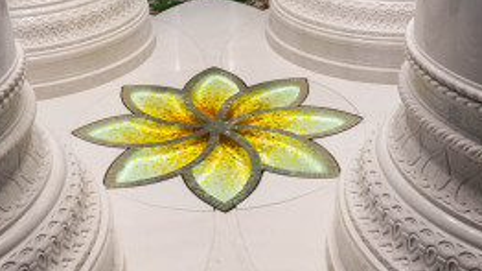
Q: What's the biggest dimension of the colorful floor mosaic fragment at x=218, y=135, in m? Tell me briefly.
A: Looks like 0.87 m.
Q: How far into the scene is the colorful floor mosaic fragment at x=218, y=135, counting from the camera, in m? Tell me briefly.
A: Around 3.03 m.
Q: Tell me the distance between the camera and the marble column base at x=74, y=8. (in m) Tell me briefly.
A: About 3.34 m from the camera.
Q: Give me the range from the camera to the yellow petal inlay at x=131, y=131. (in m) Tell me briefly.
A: Maybe 3.08 m.
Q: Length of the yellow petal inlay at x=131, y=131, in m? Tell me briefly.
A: 0.38 m or so.
